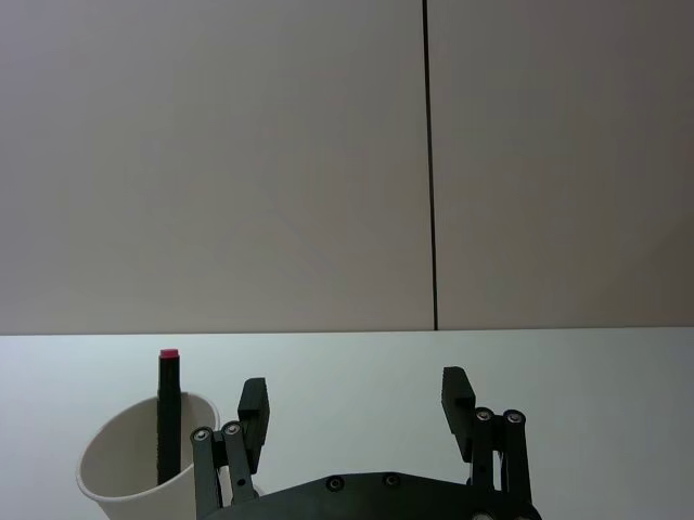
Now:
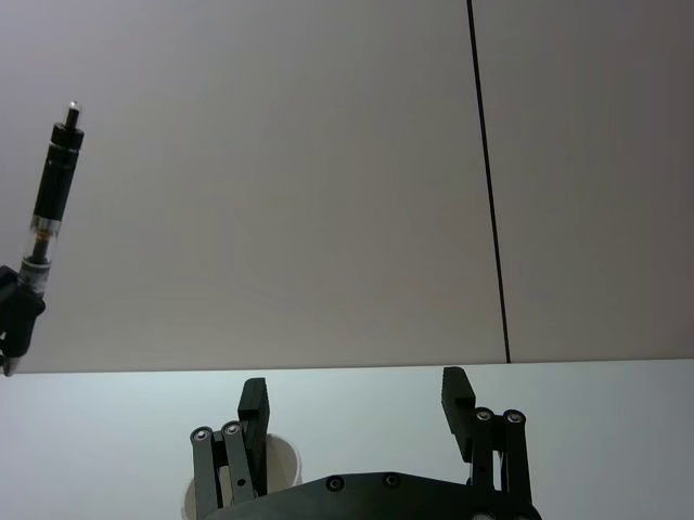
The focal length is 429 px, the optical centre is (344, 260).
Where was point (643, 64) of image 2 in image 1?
[585, 39]
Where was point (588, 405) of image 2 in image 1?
[509, 371]
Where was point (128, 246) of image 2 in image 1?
[32, 190]
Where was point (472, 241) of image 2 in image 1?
[411, 206]
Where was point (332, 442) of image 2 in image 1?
hidden
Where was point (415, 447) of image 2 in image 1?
[343, 411]
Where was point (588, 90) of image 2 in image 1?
[533, 60]
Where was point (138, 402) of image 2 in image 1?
[39, 366]
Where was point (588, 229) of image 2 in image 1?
[522, 201]
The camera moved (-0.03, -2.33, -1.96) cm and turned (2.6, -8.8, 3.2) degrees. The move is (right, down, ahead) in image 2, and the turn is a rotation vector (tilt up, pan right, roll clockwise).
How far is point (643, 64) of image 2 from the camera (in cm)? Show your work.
Same point in image 1: (585, 39)
Lens distortion: small
Without the rotation = (585, 39) rotated by (-2.6, 8.8, -3.2) degrees = (659, 26)
Shift in y = 26 − 64 = -38 px
Pixels from centre = 26 − 260 = -234 px
Depth = (focal length × move down − pixels from centre × move ahead) ÷ shift = (429 × (-2.33) − (-234) × (-1.96)) ÷ (-38) = (-999.57 − 458.64) ÷ (-38) = -1458.21 ÷ (-38) = 38.4 cm
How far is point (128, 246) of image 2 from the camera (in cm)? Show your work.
Same point in image 1: (32, 190)
Lens distortion: small
Without the rotation = (32, 190) rotated by (-2.6, 8.8, -3.2) degrees = (122, 229)
Shift in y = 229 − 246 = -17 px
Pixels from centre = 229 − 260 = -31 px
Depth = (focal length × move down − pixels from centre × move ahead) ÷ shift = (429 × (-2.33) − (-31) × (-1.96)) ÷ (-17) = (-999.57 − 60.76) ÷ (-17) = -1060.33 ÷ (-17) = 62.4 cm
